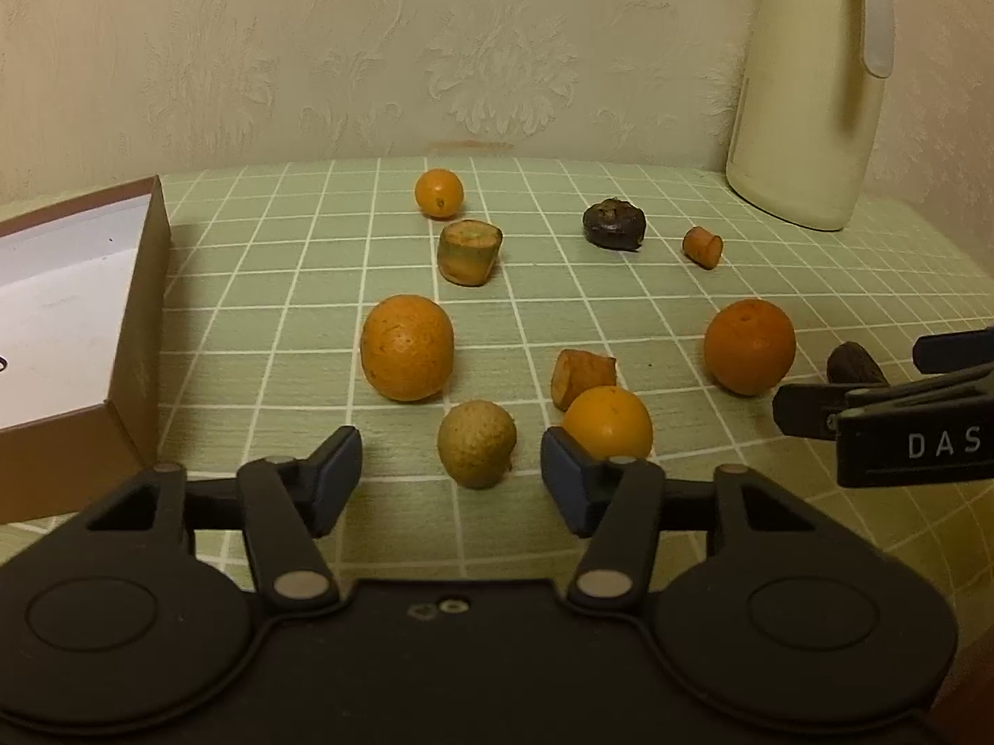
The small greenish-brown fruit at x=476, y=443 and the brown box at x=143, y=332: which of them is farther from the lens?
The brown box is further away.
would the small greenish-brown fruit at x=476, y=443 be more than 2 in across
nope
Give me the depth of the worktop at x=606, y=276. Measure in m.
0.279 m, roughly.
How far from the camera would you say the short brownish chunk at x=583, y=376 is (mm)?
184 mm.
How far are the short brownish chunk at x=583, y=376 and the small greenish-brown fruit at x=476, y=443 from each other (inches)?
Roughly 2.1 in.
